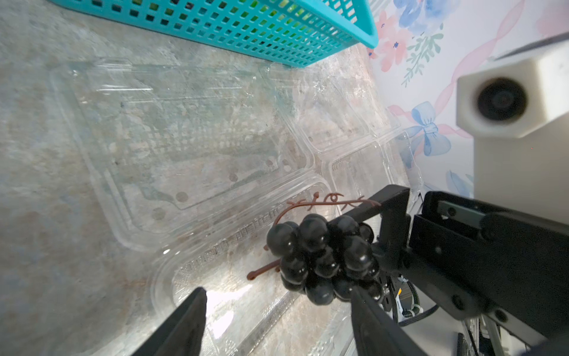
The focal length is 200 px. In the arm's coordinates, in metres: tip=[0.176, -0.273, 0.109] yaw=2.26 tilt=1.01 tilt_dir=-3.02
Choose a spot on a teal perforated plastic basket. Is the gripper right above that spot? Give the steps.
Teal perforated plastic basket: at (293, 32)
Spot straight below the gripper: (205, 277)
Error right in the image ≈ 0.038 m
Error up in the image ≈ 0.220 m
Image right, in the arm's axes = (cos(yaw), sin(yaw)) = (cos(2.26), sin(2.26)) = (-0.636, 0.772)
Image up, in the arm's axes = (-sin(yaw), cos(yaw)) = (-0.772, -0.636)
Move = error right * image right + error up * image up = 0.038 * (-0.636, 0.772) + 0.220 * (-0.772, -0.636) = (-0.194, -0.111) m
Target = tip + move = (0.176, -0.273) + (-0.194, -0.111) = (-0.018, -0.384) m
Length of the move = sqrt((-0.194)^2 + (-0.111)^2) = 0.224 m
Lined up (within 0.02 m)? 0.224 >= 0.02, so no
